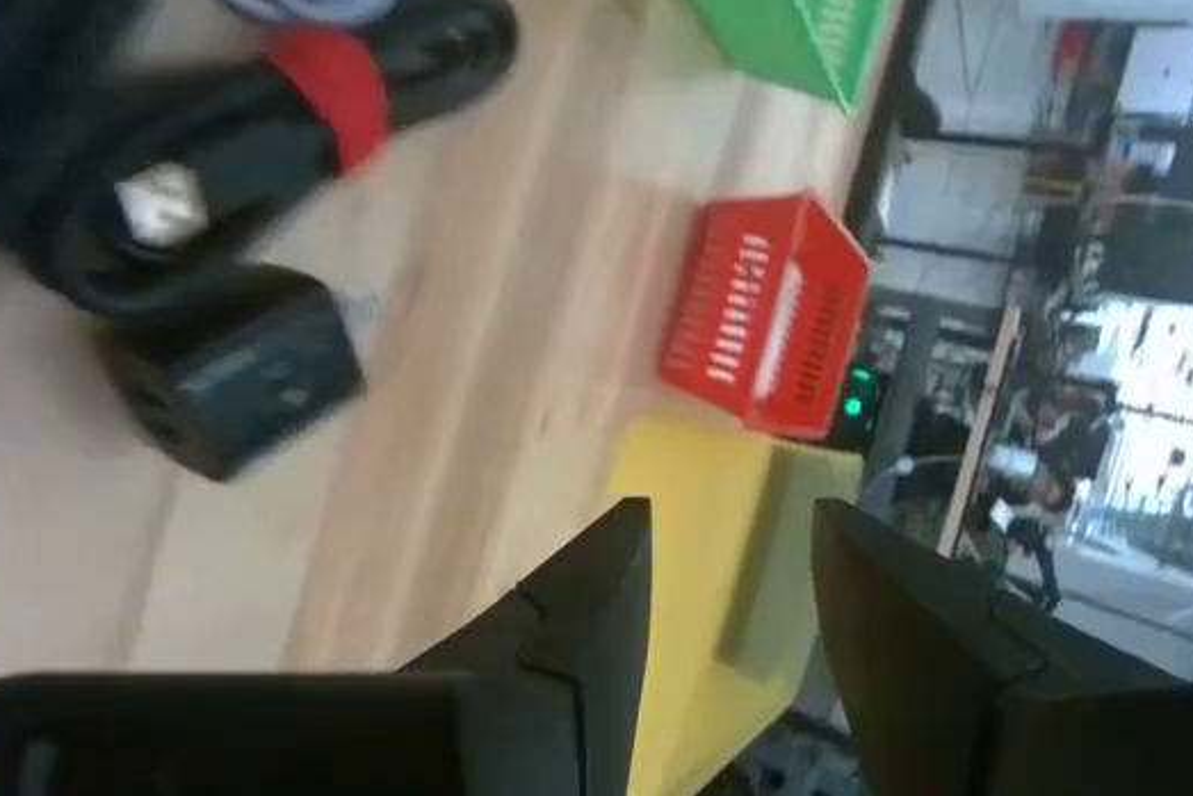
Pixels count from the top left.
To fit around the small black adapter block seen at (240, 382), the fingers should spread 1.3 in.
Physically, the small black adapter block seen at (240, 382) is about 1.8 in in length.
